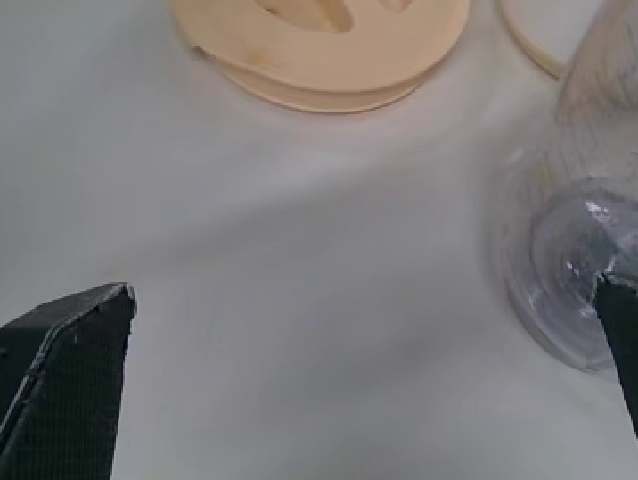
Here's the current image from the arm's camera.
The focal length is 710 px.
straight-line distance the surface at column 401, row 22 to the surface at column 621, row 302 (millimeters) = 225
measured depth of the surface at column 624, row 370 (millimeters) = 96
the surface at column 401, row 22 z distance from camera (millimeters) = 299
